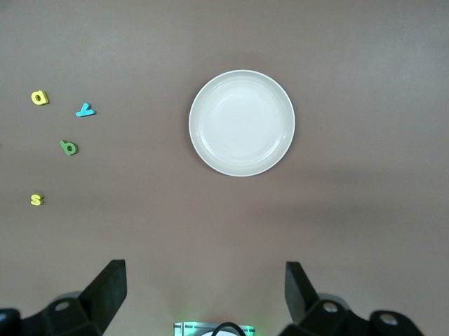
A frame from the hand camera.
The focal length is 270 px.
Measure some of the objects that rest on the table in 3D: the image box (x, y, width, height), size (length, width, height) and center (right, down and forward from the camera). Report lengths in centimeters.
- white plate: [189, 70, 106, 106], [19.4, 19.3, 2.0], [3.3, -8.3, 52.1] cm

